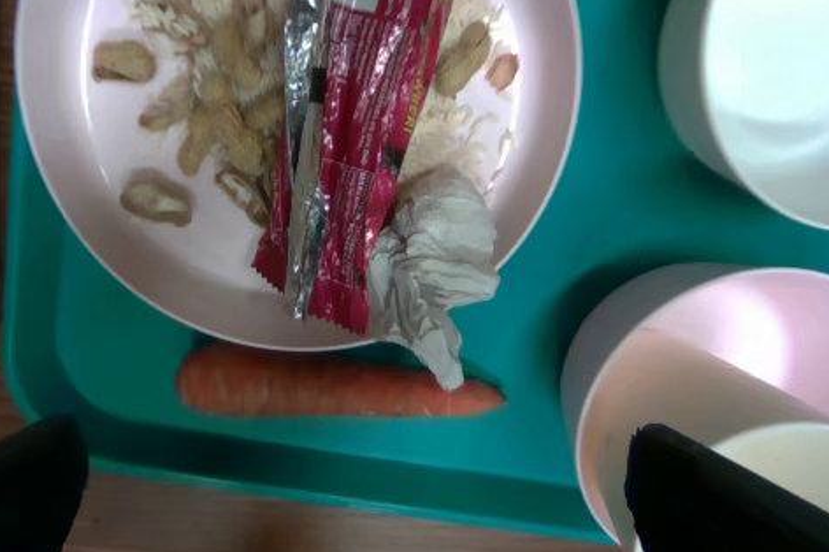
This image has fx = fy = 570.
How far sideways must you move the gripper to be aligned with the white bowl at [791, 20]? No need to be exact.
right by 6 in
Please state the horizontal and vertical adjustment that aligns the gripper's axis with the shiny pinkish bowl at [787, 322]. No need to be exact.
right by 7 in, down by 2 in
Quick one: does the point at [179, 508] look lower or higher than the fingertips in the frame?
lower
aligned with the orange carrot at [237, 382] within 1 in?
nope
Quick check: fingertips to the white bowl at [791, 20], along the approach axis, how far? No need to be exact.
6 in
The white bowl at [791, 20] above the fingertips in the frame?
yep
